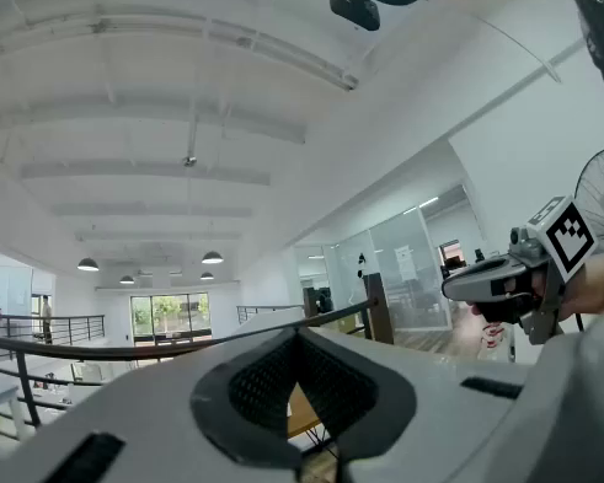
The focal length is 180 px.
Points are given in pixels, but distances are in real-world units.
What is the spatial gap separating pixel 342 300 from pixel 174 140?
5414 mm

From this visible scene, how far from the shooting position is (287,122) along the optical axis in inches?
107.41

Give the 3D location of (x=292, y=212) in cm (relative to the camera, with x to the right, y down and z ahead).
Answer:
(-18.3, -55.9, 346.3)

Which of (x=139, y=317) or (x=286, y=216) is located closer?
(x=286, y=216)

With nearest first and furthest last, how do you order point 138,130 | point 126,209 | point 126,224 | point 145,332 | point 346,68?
point 346,68, point 138,130, point 126,209, point 126,224, point 145,332

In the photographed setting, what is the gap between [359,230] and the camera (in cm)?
469.4

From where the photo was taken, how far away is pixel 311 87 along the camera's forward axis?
7.117 feet

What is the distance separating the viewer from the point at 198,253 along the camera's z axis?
6808mm

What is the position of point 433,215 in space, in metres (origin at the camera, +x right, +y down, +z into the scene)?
(5.181, -0.991, 6.469)

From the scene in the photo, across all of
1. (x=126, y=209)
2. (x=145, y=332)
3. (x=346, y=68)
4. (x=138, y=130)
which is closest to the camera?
(x=346, y=68)

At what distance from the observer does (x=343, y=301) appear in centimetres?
509.2

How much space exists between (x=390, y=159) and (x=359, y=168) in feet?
1.373

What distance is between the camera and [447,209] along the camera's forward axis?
6027 millimetres

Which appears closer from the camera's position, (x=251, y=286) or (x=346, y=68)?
(x=346, y=68)

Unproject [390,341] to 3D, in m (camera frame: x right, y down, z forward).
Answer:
(1.028, 1.151, 1.905)

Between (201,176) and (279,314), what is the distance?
314.3cm

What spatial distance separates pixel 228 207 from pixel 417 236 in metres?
4.833

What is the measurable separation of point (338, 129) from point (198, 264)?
22.650 feet

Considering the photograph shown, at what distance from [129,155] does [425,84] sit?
450.4cm

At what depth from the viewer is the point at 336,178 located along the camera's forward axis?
2.450 m

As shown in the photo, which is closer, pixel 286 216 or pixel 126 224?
pixel 286 216

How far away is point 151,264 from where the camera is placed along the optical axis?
19.995 ft

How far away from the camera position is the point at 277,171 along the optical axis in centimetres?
395.7
